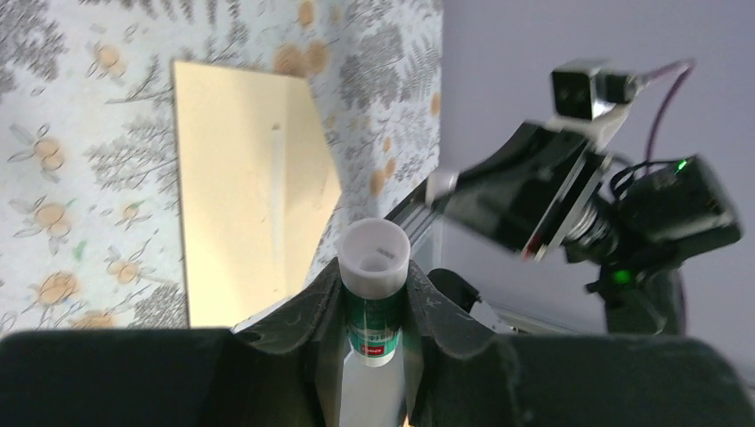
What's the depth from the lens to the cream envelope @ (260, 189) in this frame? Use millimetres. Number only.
341
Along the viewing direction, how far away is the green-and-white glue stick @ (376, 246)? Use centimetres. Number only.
10.7
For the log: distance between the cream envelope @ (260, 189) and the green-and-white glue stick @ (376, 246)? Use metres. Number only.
0.258
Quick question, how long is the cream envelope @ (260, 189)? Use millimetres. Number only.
220
